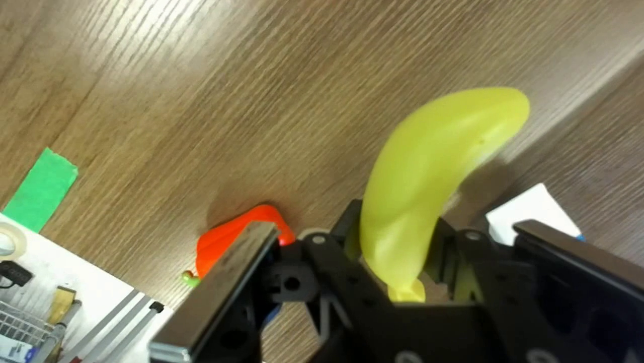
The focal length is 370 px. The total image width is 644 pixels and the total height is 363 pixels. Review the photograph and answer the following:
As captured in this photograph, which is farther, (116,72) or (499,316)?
(116,72)

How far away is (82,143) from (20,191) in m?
0.056

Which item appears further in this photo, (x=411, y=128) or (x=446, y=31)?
(x=446, y=31)

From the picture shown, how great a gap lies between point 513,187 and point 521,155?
2.4cm

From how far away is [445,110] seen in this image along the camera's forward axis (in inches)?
5.01

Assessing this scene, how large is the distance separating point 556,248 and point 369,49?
0.148m

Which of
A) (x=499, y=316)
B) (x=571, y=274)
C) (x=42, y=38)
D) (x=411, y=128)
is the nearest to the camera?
(x=499, y=316)

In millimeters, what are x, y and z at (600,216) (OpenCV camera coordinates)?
(203, 24, 270)

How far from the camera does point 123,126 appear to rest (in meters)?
0.225

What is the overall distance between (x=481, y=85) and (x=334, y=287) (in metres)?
0.181

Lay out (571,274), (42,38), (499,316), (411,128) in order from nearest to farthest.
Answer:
(499,316) < (571,274) < (411,128) < (42,38)

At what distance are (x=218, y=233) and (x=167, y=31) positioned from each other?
12.5 cm

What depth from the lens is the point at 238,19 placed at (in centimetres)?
20.4

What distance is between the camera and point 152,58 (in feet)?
0.689

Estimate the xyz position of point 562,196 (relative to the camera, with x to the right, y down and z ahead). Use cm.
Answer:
(16.8, 1.0, 26.0)

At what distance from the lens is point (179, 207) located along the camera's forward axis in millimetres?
250

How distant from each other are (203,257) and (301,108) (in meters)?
0.112

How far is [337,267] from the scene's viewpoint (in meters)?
0.109

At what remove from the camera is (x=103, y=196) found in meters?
0.244

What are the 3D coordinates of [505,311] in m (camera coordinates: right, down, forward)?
(0.041, 0.029, 0.084)

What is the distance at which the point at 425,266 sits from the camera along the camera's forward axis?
0.467 feet

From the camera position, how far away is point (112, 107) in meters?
0.220
